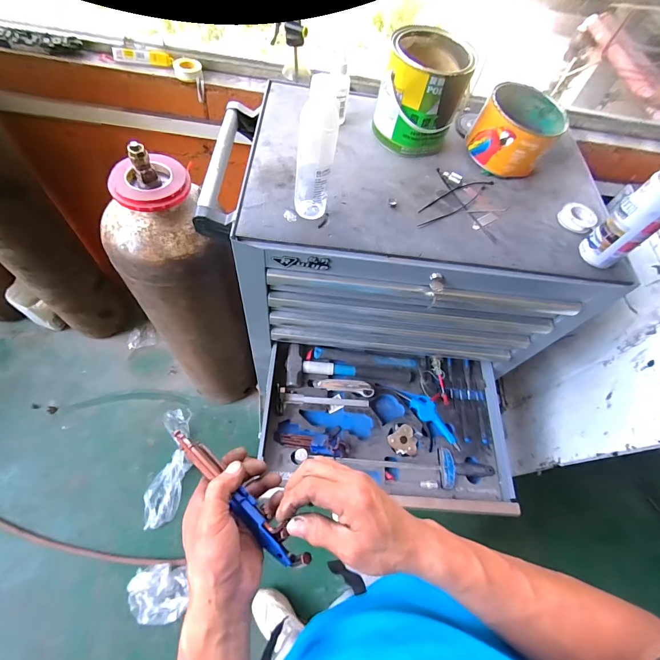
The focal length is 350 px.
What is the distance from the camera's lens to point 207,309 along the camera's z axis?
868 millimetres

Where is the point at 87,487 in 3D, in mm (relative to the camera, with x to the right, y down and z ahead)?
(-884, 574, 1277)

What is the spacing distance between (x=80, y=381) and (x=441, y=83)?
168.6 cm

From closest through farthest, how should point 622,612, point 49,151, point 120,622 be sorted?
1. point 622,612
2. point 49,151
3. point 120,622

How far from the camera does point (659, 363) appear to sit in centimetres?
81.5

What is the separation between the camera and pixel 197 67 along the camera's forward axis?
85.3 centimetres

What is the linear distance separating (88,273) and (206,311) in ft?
2.266

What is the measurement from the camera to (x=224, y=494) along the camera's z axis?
330 millimetres

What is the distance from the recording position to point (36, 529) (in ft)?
4.037

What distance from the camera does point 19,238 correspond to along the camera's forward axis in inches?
40.45

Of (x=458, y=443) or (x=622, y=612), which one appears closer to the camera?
(x=622, y=612)

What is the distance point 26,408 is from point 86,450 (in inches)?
13.63

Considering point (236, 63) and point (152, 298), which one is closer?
point (152, 298)

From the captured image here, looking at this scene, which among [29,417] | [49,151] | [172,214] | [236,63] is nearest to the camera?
[172,214]

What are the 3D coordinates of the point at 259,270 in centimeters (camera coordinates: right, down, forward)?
(-12.8, -10.8, 63.8)

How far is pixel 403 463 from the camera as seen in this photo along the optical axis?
857 mm

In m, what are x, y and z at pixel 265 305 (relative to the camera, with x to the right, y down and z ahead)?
(-0.139, -0.052, 0.749)

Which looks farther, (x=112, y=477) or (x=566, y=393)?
(x=112, y=477)

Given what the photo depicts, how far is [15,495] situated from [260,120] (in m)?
1.552

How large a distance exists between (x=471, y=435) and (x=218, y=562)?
2.508ft

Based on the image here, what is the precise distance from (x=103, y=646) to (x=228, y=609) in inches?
52.13

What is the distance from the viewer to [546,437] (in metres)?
1.057

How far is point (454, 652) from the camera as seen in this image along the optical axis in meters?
0.290
